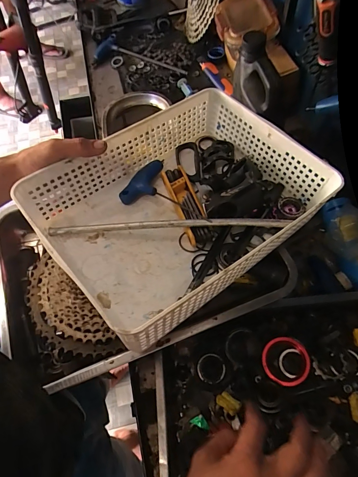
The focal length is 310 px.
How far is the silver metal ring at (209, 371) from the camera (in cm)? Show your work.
Endpoints: (211, 353), (211, 385)
Real size ≈ 4.5 cm
Apparent size = 385 - 353 = 32 px
Depth = focal length × real size / apparent size = 310 × 4.5 / 32 = 43.6 cm
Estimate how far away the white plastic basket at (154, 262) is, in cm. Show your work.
Endpoints: (72, 279), (271, 122)
Real size ≈ 33.4 cm
Apparent size = √((271 - 72)² + (279 - 122)²) = 253 px
Depth = focal length × real size / apparent size = 310 × 33.4 / 253 = 40.9 cm
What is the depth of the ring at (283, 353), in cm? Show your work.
Endpoints: (286, 336), (286, 387)
Real size ≈ 6.9 cm
Apparent size = 387 - 336 = 51 px
Depth = focal length × real size / apparent size = 310 × 6.9 / 51 = 41.9 cm
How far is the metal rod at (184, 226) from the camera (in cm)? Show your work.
Endpoints: (47, 230), (292, 221)
Real size ≈ 32.0 cm
Apparent size = √((292 - 47)² + (230 - 221)²) = 245 px
Depth = focal length × real size / apparent size = 310 × 32.0 / 245 = 40.5 cm
